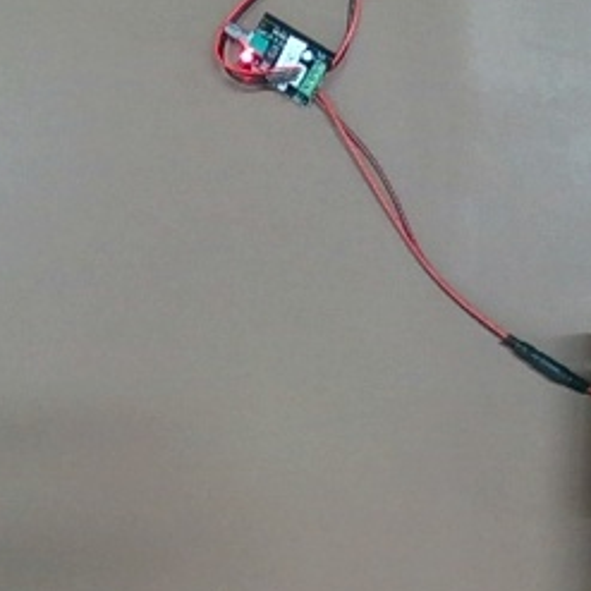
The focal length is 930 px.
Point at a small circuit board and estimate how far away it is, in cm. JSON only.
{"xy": [276, 41], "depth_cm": 54.8}
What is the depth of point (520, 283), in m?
0.573
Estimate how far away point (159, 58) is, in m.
0.563
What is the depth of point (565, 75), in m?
0.550
